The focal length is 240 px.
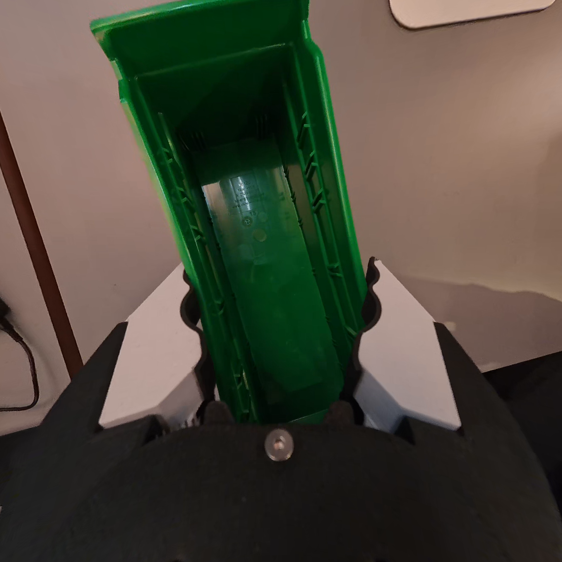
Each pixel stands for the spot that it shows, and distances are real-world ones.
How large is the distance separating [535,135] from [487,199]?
0.345ft

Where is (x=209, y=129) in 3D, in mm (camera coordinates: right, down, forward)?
(-60, -126, 197)

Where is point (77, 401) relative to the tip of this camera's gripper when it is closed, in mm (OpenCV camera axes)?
(-53, 47, -91)

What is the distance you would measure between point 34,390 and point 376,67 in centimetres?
55.6

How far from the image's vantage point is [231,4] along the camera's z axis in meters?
0.117

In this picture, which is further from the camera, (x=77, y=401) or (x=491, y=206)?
(x=491, y=206)

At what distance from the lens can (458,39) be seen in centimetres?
29.2

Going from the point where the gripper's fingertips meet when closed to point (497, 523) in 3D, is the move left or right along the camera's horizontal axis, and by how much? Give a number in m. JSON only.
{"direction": "right", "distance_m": 0.039}

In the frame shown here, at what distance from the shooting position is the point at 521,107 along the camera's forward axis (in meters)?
0.307

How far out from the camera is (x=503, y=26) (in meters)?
0.296

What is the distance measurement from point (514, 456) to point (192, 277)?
0.123 metres

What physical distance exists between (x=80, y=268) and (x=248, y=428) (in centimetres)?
31.5

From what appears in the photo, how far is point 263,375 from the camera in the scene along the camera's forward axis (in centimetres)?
22.9

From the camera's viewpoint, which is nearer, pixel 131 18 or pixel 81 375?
pixel 81 375

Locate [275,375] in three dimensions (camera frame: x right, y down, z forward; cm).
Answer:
(-0.5, 9.2, 22.9)

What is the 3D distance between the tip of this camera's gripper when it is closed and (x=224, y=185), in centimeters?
11.2

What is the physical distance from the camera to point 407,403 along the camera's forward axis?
6.0cm

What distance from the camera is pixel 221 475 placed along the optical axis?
4.5cm

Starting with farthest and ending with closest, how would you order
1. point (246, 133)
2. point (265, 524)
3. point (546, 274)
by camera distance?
point (546, 274), point (246, 133), point (265, 524)

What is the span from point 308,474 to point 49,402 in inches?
14.77

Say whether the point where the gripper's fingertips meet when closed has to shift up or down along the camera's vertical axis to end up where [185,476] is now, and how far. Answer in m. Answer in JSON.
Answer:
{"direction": "down", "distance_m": 0.053}

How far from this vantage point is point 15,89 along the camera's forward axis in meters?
0.249

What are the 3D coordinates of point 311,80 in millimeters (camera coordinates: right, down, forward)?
(17, -113, 133)

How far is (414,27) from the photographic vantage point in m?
0.283

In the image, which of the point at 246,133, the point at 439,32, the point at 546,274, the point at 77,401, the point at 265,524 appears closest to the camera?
the point at 265,524

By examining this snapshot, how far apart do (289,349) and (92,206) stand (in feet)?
0.886
